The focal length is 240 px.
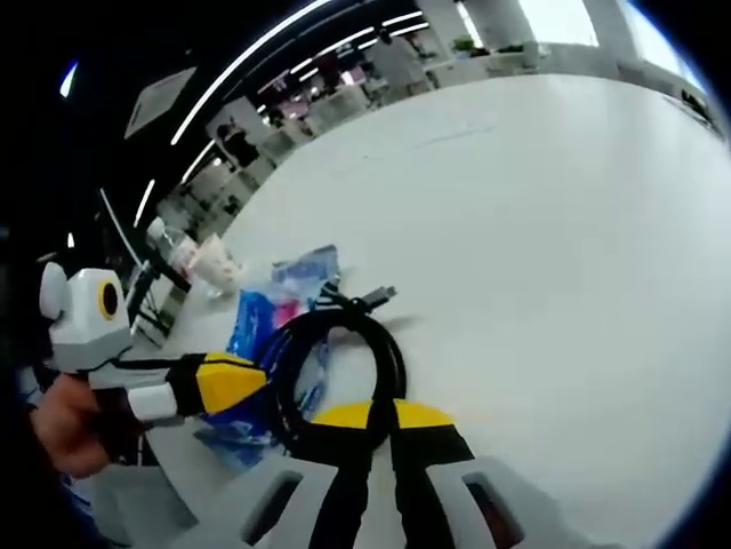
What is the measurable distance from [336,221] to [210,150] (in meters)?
5.05

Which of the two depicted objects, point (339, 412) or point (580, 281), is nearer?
point (339, 412)

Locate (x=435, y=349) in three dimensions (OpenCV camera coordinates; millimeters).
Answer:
(37, 39, 144)

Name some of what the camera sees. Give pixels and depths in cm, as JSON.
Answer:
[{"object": "coil", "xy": [331, 372], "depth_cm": 16.6}]

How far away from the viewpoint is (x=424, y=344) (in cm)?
15.0

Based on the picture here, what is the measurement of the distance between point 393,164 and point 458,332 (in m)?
0.29

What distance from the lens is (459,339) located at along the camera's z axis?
140 millimetres

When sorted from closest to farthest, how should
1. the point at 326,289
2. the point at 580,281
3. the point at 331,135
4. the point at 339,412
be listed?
the point at 339,412, the point at 580,281, the point at 326,289, the point at 331,135

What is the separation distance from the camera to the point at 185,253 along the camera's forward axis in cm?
29.3

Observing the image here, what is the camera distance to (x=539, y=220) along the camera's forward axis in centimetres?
16.0

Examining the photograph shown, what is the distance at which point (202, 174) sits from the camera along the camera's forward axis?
336.7 centimetres

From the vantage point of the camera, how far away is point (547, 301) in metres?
0.12

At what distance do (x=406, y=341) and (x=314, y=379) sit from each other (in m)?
0.07

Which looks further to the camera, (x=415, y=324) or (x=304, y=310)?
(x=304, y=310)

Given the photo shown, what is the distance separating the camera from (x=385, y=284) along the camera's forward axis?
19.6 cm

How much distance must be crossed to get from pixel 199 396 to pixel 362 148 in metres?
0.52

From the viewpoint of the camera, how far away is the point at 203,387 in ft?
0.35

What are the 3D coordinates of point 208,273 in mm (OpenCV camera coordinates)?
(-241, -18, 287)
